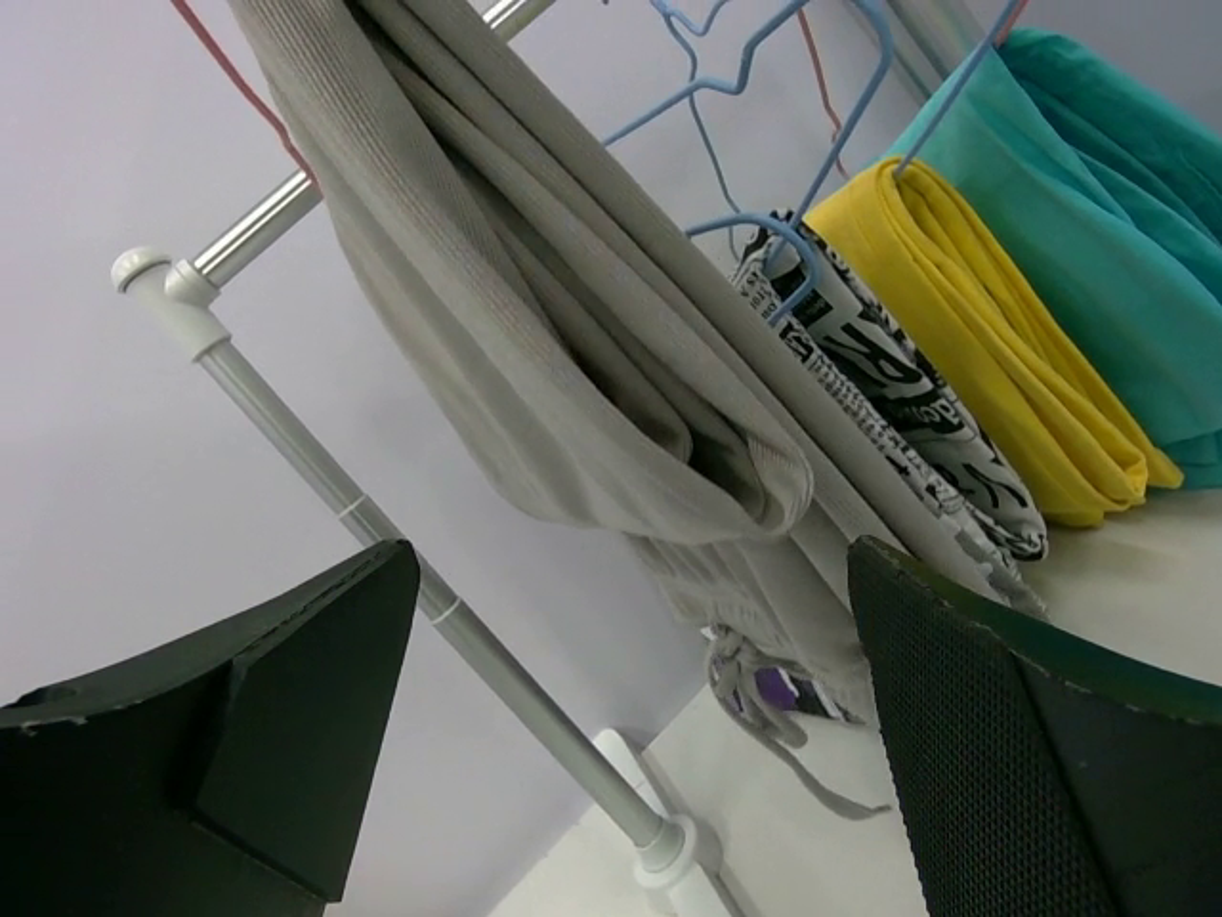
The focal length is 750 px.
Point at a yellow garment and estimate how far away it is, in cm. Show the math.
Location: (913, 239)
Edges: (857, 176), (1127, 508)
Span in the image = sqrt((1127 - 857)^2 + (508 - 176)^2) = 428 px
True span ≈ 23.8 cm
Distance from the camera = focal length * true span / span in the image = 750 * 23.8 / 428 = 41.7 cm
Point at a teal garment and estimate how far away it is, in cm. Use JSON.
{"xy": [1100, 201], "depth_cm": 34.9}
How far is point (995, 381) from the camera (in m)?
0.40
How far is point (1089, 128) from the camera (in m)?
0.36
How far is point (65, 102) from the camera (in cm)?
53.7
